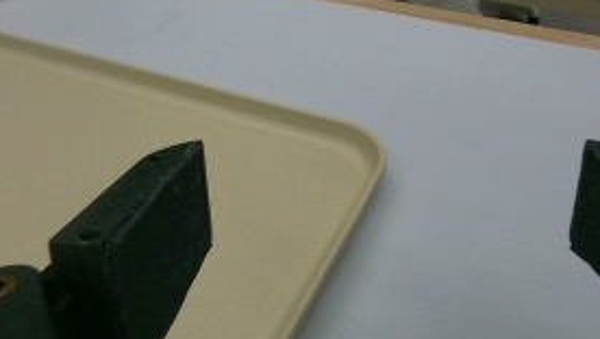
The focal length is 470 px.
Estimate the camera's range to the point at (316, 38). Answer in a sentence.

Relative to the camera, the point at (316, 38) sits at a depth of 37.8 cm.

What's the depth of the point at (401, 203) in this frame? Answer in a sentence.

In camera coordinates, the point at (401, 203) has a depth of 22.3 cm.

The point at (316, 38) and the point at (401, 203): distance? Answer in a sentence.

Going straight from the point at (316, 38) to the point at (401, 203) covers 20.1 cm.

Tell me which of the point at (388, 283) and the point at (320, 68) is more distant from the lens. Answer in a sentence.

Of the two, the point at (388, 283) and the point at (320, 68), the farther is the point at (320, 68).

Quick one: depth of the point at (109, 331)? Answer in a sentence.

From where the picture was taken, the point at (109, 331) is about 7.0 cm away.

